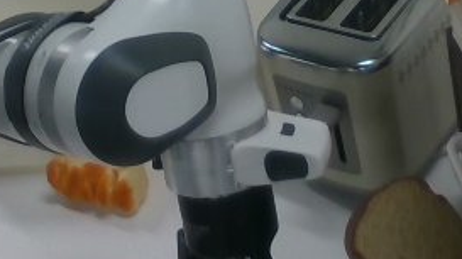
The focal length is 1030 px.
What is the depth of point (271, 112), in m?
0.81
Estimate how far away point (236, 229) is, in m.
0.78
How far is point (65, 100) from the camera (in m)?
0.68
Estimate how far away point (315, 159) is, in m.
0.75
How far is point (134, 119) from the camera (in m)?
0.68
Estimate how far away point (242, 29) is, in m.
0.76
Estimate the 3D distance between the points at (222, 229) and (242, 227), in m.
0.01
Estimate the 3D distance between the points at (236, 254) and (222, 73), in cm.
14.6
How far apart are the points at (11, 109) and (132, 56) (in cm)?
11.0
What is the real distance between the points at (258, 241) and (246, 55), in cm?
14.6
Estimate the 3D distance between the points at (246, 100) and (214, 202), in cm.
8.5
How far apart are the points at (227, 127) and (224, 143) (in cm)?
1.2
